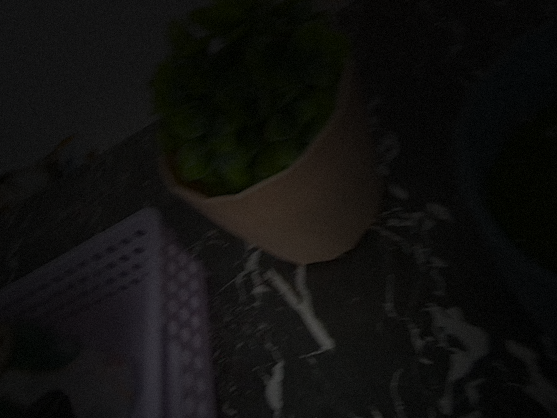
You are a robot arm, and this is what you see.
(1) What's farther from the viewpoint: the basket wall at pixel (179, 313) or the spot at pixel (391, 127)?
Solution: the spot at pixel (391, 127)
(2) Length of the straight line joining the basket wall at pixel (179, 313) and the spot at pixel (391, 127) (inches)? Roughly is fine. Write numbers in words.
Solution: nine inches
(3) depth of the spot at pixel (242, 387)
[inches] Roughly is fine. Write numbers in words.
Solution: twelve inches
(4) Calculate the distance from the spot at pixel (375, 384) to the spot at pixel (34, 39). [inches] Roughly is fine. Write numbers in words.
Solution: nineteen inches
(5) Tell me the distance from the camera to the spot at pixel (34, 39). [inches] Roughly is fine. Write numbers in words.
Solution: nineteen inches
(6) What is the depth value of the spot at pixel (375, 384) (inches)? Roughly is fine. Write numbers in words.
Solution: eleven inches
